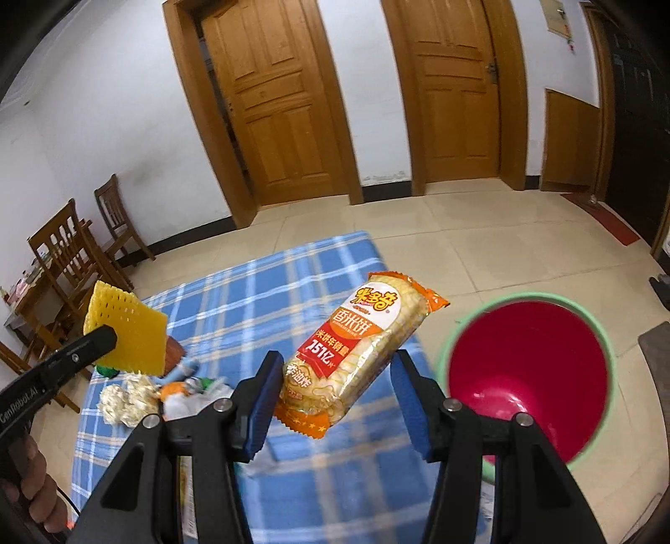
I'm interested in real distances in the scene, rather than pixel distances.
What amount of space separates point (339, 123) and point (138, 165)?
159.5cm

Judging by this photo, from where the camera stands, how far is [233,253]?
5.364ft

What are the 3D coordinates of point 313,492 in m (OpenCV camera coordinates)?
(-0.019, 0.166, 0.163)

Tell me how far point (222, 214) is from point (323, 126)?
1.004 m

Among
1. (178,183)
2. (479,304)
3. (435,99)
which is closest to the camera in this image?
(479,304)

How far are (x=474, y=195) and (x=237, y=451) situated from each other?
1969mm

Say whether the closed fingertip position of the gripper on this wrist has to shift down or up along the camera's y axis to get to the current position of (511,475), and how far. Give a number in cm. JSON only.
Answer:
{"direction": "down", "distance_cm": 1.7}

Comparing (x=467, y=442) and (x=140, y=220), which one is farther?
(x=140, y=220)

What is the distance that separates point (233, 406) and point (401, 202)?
1.765m

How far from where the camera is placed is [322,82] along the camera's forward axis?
1174 millimetres

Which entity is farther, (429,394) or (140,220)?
(140,220)

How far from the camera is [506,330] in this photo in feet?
1.025

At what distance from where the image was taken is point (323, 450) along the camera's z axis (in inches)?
7.49

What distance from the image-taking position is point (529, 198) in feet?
4.710

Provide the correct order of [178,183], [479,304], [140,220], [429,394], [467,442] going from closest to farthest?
[467,442]
[429,394]
[479,304]
[178,183]
[140,220]

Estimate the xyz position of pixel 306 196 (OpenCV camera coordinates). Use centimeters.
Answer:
(-23.6, -76.1, 196.5)

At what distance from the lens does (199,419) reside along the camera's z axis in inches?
2.58

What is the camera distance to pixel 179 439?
0.197ft

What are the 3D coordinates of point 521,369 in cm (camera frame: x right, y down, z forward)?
(32.7, 13.8, 34.9)

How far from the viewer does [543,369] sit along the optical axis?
0.308 m

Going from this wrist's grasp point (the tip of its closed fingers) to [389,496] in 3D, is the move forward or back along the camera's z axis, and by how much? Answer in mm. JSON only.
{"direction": "forward", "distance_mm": 20}

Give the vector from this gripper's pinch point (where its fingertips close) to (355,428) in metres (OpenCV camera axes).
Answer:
(0.016, 0.083, 0.071)

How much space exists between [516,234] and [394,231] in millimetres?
740

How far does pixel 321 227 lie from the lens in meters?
1.598

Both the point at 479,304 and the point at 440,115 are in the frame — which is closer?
the point at 479,304

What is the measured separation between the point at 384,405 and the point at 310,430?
0.129 m

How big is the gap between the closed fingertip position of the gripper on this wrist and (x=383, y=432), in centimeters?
11.2
